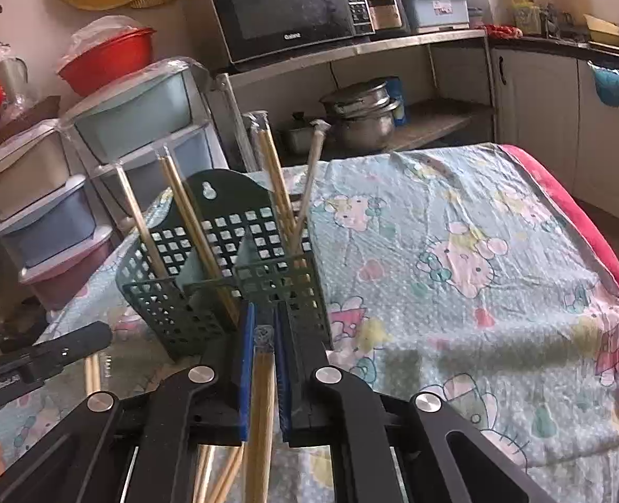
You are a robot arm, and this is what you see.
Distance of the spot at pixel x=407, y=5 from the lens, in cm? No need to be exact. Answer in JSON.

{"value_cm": 86}

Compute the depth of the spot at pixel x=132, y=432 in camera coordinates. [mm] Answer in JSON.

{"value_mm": 58}

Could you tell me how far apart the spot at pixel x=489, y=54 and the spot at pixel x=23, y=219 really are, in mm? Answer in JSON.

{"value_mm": 1771}

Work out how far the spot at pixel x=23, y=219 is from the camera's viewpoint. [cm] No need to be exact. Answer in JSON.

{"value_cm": 58}

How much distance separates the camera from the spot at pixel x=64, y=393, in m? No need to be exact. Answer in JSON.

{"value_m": 0.27}

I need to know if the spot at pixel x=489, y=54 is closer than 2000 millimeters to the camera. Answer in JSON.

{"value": true}

